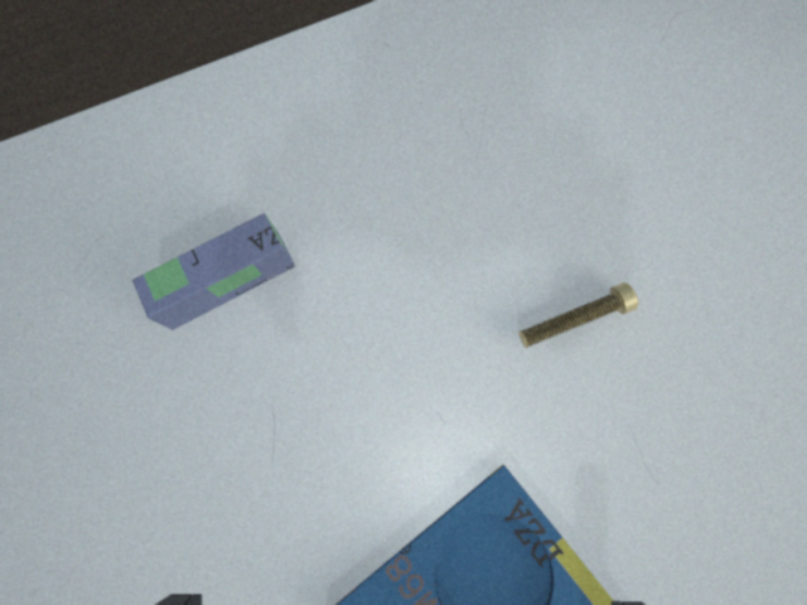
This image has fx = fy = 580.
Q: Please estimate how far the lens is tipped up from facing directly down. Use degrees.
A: 16
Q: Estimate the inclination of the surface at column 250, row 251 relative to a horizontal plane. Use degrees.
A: 0
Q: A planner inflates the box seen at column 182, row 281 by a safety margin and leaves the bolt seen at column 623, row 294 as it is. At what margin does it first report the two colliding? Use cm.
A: 10.1
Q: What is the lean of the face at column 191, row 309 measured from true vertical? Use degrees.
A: 0
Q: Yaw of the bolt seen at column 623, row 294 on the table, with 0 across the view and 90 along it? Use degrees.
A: 22
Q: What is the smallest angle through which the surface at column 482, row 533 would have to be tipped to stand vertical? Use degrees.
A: 90
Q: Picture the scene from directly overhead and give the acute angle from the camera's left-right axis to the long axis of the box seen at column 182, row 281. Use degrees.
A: 28
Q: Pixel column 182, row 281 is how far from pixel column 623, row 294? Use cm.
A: 17.9
